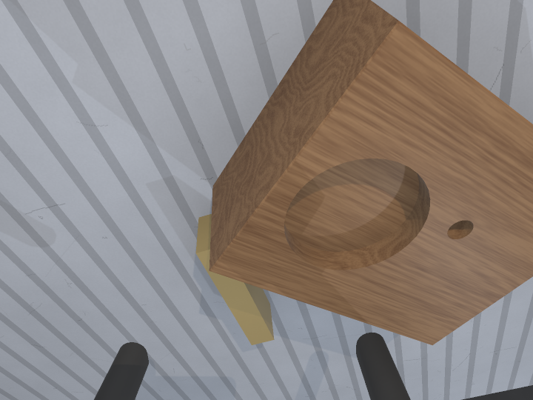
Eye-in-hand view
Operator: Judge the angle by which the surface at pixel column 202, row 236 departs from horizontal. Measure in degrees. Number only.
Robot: 90
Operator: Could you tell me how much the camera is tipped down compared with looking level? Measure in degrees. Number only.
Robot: 51
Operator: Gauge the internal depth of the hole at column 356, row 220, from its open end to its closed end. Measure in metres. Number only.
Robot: 0.008
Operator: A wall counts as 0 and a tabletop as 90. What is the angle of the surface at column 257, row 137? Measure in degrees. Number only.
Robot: 0
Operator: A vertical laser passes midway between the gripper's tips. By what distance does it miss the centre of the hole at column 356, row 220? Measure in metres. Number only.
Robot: 0.081
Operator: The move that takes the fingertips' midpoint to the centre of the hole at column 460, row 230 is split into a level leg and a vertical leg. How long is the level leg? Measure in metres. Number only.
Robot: 0.095
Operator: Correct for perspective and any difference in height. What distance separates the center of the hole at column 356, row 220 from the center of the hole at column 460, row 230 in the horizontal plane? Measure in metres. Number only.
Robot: 0.035
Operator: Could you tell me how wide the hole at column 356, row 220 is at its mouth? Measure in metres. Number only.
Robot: 0.044
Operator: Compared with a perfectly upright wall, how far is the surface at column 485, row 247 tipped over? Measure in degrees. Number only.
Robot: 90
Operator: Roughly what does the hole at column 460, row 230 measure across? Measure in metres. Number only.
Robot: 0.008
